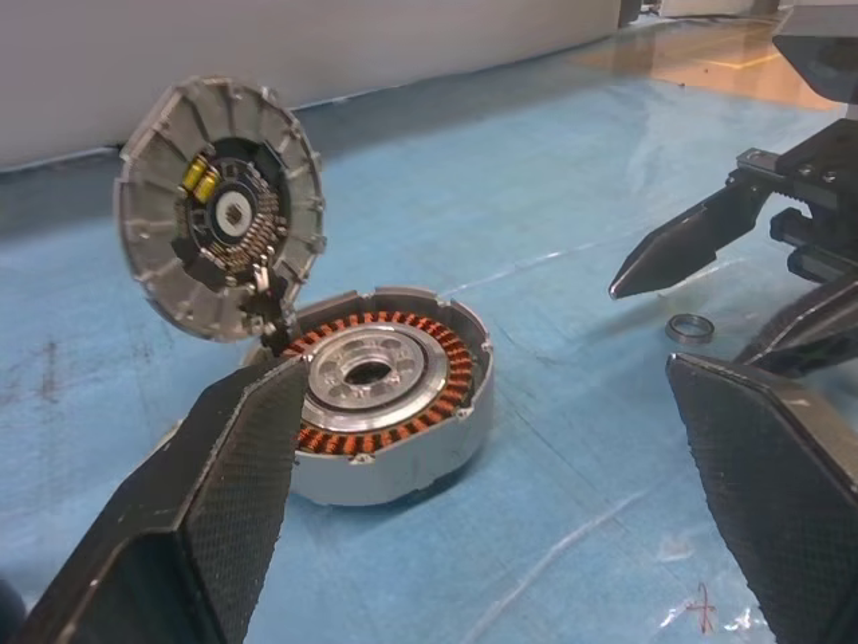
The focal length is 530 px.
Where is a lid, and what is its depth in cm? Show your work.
Pixel: (221, 204)
Edges: (215, 79), (224, 341)
Apparent size = √((224 - 215)² + (341 - 79)²) = 262 px
Real size ≈ 8.5 cm
Depth = focal length × real size / apparent size = 530 × 8.5 / 262 = 17.2 cm
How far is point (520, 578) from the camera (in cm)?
14.9
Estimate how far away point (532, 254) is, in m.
0.30
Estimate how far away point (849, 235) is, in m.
0.18
